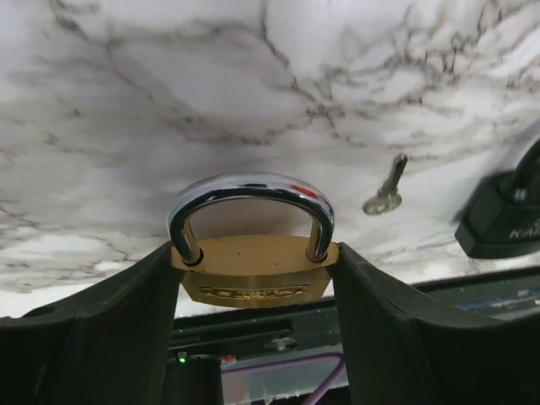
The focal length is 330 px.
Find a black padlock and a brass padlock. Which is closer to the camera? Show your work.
Black padlock: at (499, 225), depth ~ 16.5 cm
Brass padlock: at (245, 270), depth ~ 13.6 cm
Comparison: 13.6 < 16.5
Closer: brass padlock
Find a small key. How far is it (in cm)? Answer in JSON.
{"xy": [386, 200], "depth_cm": 16.9}
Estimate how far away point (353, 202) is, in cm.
16.6
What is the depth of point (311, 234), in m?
0.124
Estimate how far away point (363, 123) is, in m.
0.123
